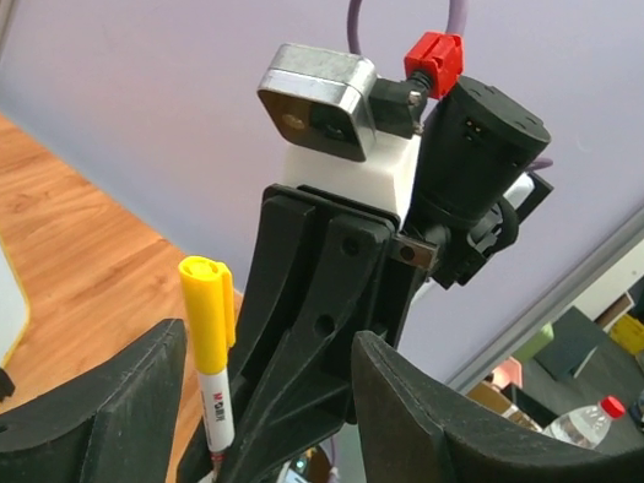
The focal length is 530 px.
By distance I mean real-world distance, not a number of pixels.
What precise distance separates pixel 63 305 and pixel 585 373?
14.085 feet

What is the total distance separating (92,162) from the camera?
37.50 inches

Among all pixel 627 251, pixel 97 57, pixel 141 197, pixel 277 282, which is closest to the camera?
pixel 277 282

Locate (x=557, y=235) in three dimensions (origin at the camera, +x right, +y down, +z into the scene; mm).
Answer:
(339, -7, 805)

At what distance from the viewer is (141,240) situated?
839mm

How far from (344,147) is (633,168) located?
0.678 metres

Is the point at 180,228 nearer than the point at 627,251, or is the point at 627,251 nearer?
the point at 627,251

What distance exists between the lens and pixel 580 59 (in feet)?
2.373

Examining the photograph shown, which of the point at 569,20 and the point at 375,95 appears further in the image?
the point at 569,20

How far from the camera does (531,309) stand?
844 mm

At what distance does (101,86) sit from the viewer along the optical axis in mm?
898

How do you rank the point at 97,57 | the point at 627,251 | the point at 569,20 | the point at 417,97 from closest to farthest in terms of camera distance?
1. the point at 417,97
2. the point at 569,20
3. the point at 627,251
4. the point at 97,57

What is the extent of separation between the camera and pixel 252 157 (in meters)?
0.883

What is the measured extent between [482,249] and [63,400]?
0.965 feet

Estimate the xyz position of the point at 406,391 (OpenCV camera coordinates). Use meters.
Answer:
(0.015, 0.027, 0.095)

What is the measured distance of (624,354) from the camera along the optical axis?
16.431 ft

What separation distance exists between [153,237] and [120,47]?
0.322 m

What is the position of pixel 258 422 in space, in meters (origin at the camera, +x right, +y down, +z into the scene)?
(-0.024, 0.068, 0.195)

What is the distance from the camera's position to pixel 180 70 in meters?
0.859

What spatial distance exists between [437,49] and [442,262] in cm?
15.7

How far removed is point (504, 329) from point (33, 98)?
0.916 metres

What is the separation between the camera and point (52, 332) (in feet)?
1.950

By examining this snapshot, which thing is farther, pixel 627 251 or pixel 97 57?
pixel 97 57
